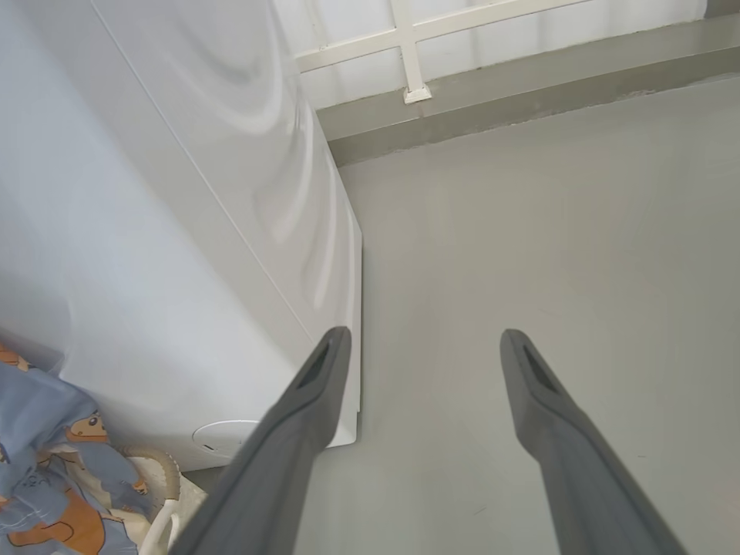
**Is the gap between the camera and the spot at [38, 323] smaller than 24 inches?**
Yes

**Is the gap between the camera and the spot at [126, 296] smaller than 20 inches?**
Yes

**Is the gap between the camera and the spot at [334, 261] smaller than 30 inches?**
Yes

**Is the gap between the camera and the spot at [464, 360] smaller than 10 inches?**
No

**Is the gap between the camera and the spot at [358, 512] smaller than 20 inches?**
Yes

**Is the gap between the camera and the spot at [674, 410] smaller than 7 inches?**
No

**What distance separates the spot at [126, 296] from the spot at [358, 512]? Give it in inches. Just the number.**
12.2

